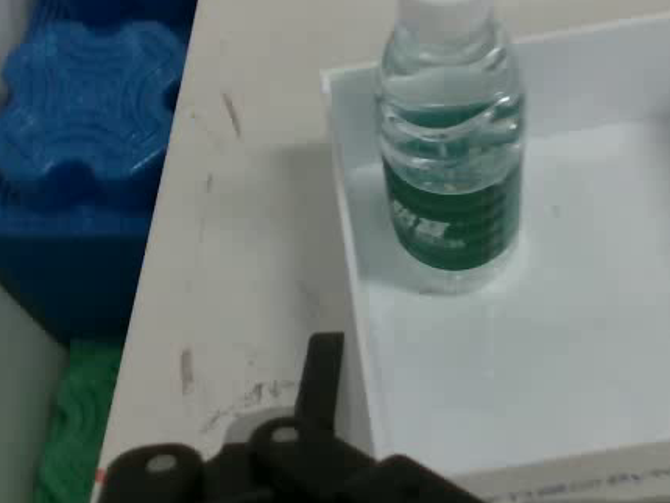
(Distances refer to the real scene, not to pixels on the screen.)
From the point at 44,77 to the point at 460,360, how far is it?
32.4 cm

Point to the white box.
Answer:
(613, 259)

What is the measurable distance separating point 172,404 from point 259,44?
0.219m

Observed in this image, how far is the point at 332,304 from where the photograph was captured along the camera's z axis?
1.500ft

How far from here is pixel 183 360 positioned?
1.488 feet

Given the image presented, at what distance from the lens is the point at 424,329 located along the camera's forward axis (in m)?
0.441

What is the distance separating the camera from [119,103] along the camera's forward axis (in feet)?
1.879

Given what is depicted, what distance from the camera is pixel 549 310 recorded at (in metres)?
0.438

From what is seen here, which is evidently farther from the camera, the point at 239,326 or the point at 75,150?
the point at 75,150

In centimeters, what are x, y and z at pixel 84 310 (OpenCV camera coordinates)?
(-17.6, 4.2, 68.1)

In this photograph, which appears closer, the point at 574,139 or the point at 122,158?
the point at 574,139

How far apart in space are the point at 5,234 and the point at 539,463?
384 millimetres

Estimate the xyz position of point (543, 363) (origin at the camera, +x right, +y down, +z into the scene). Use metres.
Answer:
(0.095, 0.051, 0.425)

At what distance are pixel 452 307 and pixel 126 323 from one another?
324 millimetres

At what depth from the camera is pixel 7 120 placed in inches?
22.74

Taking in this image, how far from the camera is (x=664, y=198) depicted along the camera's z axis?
460 mm

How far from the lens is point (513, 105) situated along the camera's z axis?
346 mm

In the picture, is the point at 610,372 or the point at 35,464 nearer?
the point at 610,372
